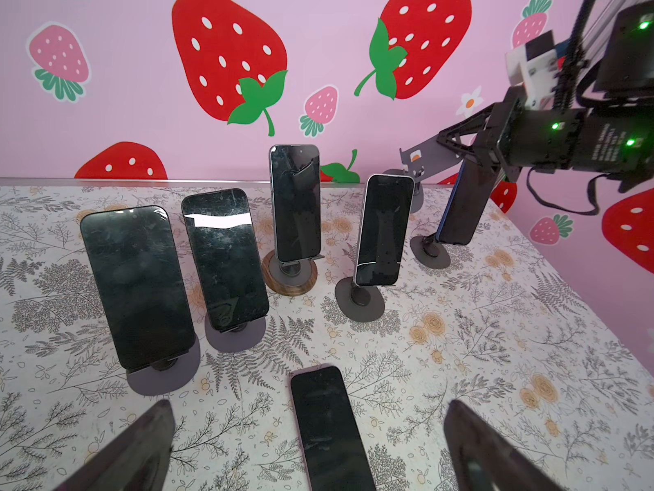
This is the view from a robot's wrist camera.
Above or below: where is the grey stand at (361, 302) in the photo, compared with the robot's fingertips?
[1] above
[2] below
[1]
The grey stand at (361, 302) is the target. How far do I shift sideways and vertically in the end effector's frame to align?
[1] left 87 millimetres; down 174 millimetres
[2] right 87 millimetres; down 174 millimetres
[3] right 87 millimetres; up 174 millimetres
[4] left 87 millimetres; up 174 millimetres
[2]
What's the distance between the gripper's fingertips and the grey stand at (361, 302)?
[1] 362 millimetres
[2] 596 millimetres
[1]
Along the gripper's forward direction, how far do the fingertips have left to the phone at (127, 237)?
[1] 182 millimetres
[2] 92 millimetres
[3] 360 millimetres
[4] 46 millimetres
[1]
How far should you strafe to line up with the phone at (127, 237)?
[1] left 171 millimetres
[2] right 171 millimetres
[1]
